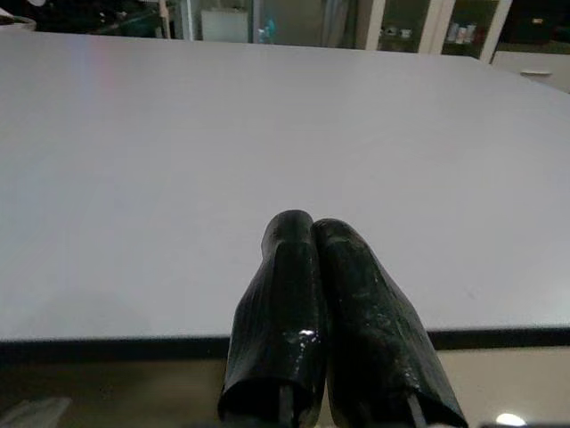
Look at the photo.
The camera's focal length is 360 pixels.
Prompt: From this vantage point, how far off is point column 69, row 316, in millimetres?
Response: The depth is 152 mm.

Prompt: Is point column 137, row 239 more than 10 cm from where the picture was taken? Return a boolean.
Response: True

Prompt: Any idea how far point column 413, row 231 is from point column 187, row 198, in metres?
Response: Close to 0.145 m.

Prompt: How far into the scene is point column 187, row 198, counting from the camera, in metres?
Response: 0.235 m, roughly.

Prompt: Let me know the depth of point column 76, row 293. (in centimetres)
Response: Estimated at 16.3 cm.

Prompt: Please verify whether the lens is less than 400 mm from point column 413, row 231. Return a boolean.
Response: True

